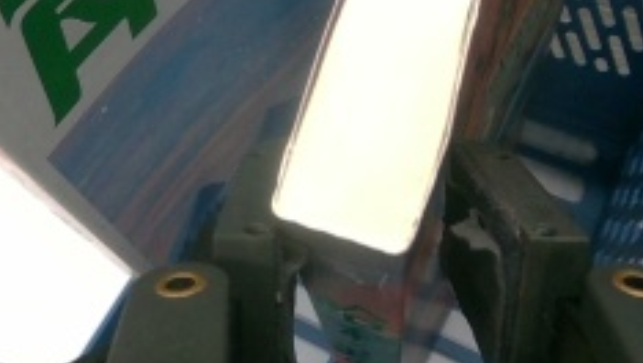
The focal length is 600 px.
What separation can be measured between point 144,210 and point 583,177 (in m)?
0.243

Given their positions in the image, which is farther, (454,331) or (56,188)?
(454,331)

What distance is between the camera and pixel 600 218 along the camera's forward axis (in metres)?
0.311

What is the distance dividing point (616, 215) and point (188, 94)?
207 millimetres

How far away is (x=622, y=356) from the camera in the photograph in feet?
0.206

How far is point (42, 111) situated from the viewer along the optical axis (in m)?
0.127

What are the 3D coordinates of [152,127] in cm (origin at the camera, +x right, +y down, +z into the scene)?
(-4.7, -1.5, 16.5)

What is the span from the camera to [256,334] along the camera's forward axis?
0.080 m

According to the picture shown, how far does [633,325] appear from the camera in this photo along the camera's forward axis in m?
0.066

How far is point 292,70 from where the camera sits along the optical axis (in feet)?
0.706

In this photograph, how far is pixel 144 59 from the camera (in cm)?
14.8

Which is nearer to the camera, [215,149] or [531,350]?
[531,350]

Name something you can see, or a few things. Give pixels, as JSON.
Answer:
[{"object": "book", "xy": [383, 92]}]

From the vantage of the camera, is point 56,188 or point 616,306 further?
point 56,188

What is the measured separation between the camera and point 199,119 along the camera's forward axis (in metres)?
0.183

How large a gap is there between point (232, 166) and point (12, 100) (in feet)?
0.333

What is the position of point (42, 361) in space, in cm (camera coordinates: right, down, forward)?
(-14.3, 9.2, 30.8)

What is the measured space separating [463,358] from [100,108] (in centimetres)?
21.6
